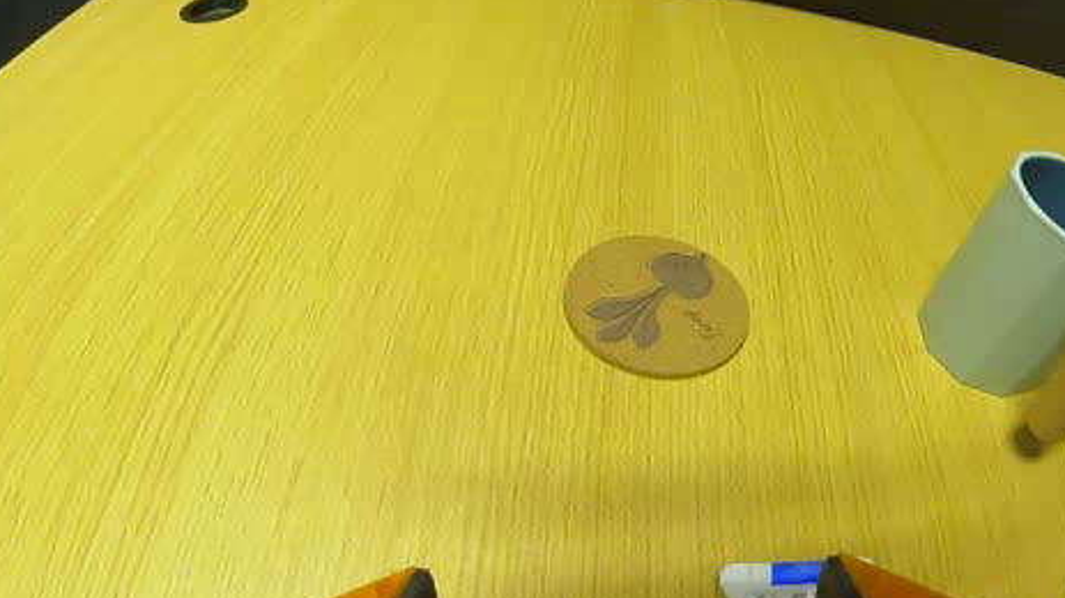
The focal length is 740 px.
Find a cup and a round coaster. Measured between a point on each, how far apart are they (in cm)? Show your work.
Cup: at (1050, 265), depth ~ 25.3 cm
Round coaster: at (649, 293), depth ~ 32.0 cm
Offset across the image ~ 15.5 cm
Depth offset = 32.0 - 25.3 = 6.7 cm
Distance = sqrt(offset across the image**2 + depth offset**2) = sqrt(15.5**2 + 6.7**2) = 16.9 cm
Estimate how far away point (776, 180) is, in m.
0.41
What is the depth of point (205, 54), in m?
0.41
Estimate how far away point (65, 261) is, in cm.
27.1
